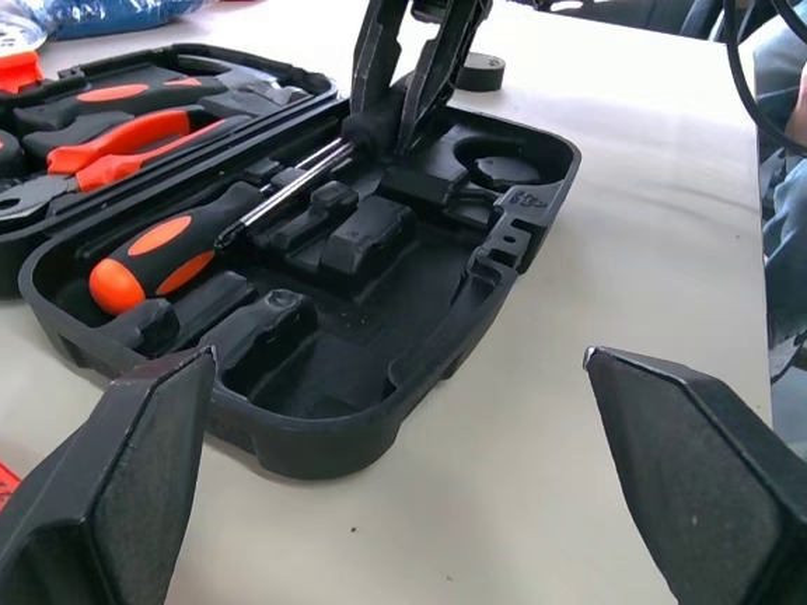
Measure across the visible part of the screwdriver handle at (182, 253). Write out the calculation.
True span ≈ 2.3 cm
Edges: (163, 221), (195, 273)
Span in the image = √((195 − 163)² + (273 − 221)²) = 61 px
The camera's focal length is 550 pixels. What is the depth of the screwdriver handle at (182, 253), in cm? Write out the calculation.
Distance from the camera = focal length × true span / span in the image = 550 × 2.3 / 61 = 20.7 cm
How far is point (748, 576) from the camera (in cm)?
6.3
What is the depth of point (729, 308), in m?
0.24
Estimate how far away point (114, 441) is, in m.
0.07
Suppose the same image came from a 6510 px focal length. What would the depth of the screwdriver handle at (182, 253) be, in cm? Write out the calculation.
Distance from the camera = focal length × true span / span in the image = 6510 × 2.3 / 61 = 245.5 cm
